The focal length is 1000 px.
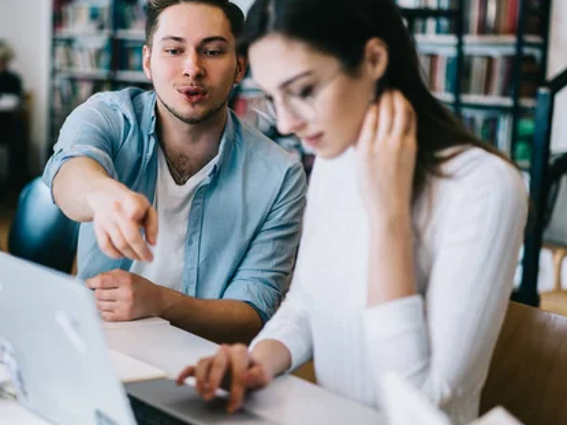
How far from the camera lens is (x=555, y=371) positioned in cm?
138

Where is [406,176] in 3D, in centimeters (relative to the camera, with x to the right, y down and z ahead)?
(14, -4, 118)

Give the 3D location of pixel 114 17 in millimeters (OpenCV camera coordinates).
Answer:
(-1338, -1542, 7883)

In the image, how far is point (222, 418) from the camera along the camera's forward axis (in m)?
1.15

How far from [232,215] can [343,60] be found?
32.4 inches

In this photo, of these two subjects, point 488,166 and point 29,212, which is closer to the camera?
point 488,166

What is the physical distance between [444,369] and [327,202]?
356mm

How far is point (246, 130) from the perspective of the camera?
2.03 metres

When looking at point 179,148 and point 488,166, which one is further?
point 179,148

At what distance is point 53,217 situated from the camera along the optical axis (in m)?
2.32

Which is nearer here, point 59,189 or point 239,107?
point 59,189

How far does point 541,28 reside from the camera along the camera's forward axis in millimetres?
5195

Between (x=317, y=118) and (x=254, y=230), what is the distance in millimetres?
816

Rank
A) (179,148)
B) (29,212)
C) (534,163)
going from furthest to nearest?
(534,163) > (29,212) > (179,148)

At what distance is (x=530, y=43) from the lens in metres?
5.21

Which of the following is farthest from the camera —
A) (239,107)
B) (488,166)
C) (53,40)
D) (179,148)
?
(53,40)

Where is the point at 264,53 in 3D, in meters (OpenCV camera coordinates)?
(-0.02, -0.19, 1.19)

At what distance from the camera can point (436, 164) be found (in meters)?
1.24

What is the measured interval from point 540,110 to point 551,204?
111 cm

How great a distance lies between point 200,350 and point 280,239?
52 centimetres

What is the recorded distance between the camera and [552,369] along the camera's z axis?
1.38 metres

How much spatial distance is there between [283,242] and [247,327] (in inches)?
9.0

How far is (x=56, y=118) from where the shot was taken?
8.53 m
